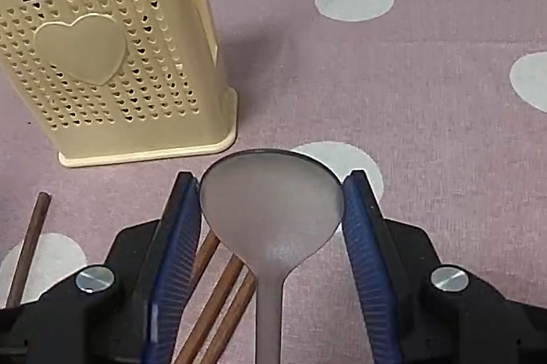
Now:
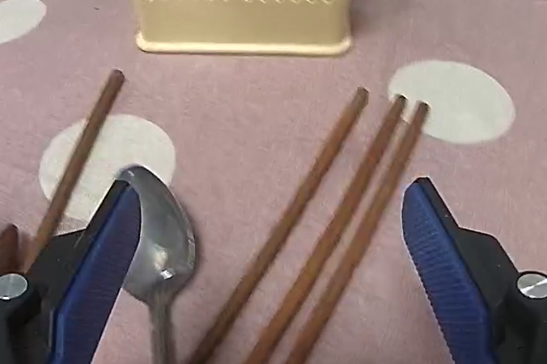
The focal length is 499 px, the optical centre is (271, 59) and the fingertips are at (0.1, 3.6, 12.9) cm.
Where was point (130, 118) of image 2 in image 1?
[55, 236]
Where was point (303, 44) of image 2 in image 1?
[189, 146]
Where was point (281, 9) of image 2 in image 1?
[160, 123]
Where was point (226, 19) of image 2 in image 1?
[120, 136]
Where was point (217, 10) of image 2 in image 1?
[110, 131]
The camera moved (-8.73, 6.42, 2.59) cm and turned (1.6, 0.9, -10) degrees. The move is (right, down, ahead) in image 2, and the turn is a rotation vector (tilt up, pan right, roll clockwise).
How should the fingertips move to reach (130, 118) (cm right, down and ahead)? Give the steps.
Same point in image 1: (55, 236)
Lens distortion: too large to triangulate
Depth ~ 25.4 cm
Right of the camera ~ -7.4 cm
Down from the camera ~ 3.1 cm
From the fingertips = (right, down, depth) - fingertips = (-7.4, 3.1, 25.4) - (0.1, 3.6, 12.9) = (-7.5, -0.5, 12.5) cm
Between the fingers? no
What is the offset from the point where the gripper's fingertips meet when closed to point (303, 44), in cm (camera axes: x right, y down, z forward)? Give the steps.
Same point in image 1: (189, 146)
Lens distortion: small
With the camera's turn undone = (189, 146) rotated by (-1.6, -0.9, 10) degrees = (165, 144)
Parallax in x = 165 - 303 = -138 px
Pixels from centre = 165 - 271 = -106 px
Depth = (focal length * move right - pixels from centre * move ahead) / parallax = (499 * (-8.73) - (-106) * 2.59) / (-138) = (-4356.27 - (-274.54)) / (-138) = -4081.73 / (-138) = 29.6 cm
Right of the camera = (x - centre x) * depth / focal length = (303 - 271) * 29.6 / 499 = 1.9 cm
Down from the camera = (y - centre y) * depth / focal length = (44 - 59) * 29.6 / 499 = -0.9 cm
From the fingertips = (right, down, depth) - fingertips = (1.9, -0.9, 29.6) - (0.1, 3.6, 12.9) = (1.8, -4.5, 16.7) cm
Between the fingers? no
